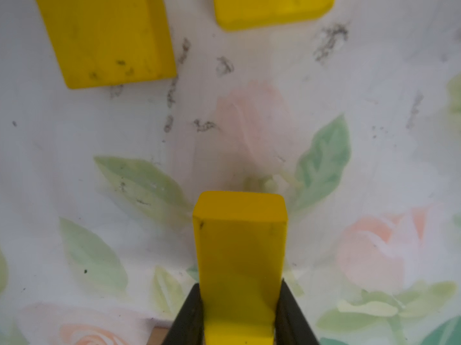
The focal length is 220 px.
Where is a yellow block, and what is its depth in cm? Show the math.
Position in the image: (107, 28)
Edge pixels: (50, 39), (167, 23)
Size in pixels = √((167 − 50)² + (39 − 23)²) = 118 px
True size ≈ 3.2 cm
Distance = focal length × true size / size in pixels = 220 × 3.2 / 118 = 6.0 cm
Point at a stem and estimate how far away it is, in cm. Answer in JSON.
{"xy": [394, 323], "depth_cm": 11.2}
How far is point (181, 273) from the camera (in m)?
0.108
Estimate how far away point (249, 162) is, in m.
0.083
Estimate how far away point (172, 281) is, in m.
0.111
